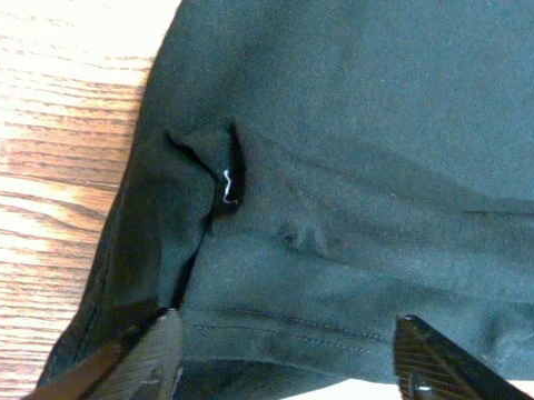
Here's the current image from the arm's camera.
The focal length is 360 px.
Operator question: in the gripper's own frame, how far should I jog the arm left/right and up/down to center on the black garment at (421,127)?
Right by 6 cm, up by 3 cm.

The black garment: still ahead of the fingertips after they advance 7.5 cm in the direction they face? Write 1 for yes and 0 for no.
1

